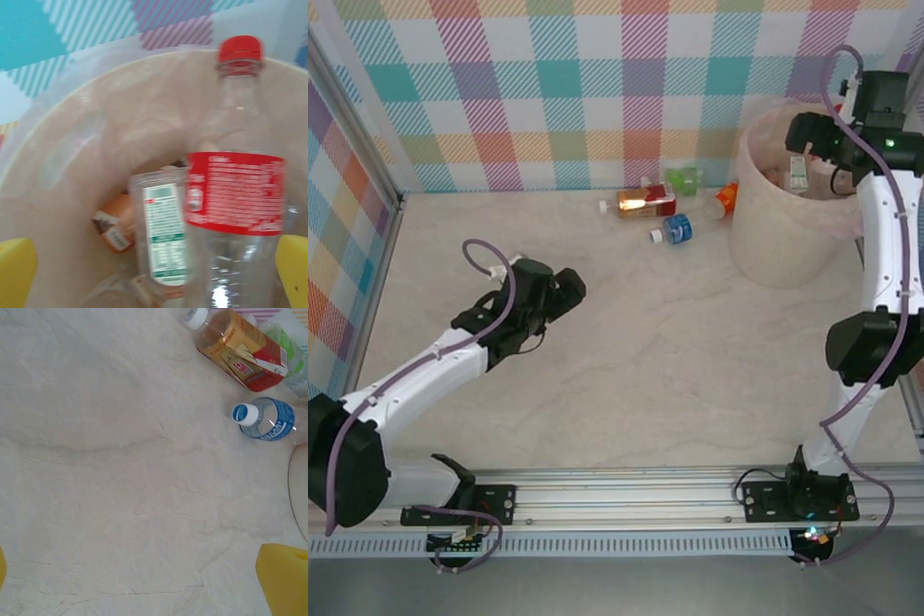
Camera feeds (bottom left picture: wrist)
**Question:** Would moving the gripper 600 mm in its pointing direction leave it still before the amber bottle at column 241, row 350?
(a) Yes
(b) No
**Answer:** b

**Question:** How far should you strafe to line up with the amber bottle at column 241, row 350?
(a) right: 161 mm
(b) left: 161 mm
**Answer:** a

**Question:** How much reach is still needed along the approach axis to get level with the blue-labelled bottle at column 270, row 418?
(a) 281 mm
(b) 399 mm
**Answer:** a

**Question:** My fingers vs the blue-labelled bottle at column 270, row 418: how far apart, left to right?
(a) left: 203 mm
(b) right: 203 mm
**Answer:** b

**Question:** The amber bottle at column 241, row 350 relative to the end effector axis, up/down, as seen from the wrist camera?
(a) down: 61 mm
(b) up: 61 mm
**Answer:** b

